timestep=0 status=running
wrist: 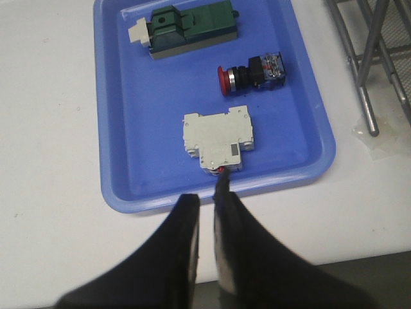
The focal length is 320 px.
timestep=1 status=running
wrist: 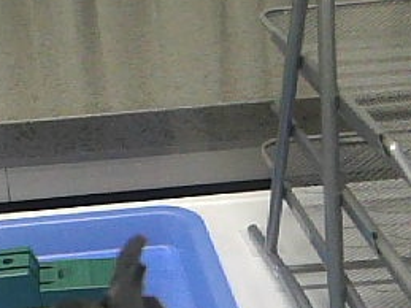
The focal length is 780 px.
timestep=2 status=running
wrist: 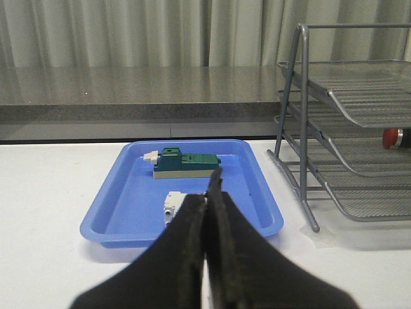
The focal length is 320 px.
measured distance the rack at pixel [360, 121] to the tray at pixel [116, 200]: 35.8 centimeters
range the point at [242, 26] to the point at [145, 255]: 120.9 centimeters
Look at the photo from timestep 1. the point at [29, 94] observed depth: 75.0 centimeters
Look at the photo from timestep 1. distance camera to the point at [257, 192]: 75.9 centimeters
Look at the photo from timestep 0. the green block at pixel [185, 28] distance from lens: 39.0 centimeters
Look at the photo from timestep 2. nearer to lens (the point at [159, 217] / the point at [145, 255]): the point at [145, 255]
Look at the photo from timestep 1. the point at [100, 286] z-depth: 55.8 centimeters
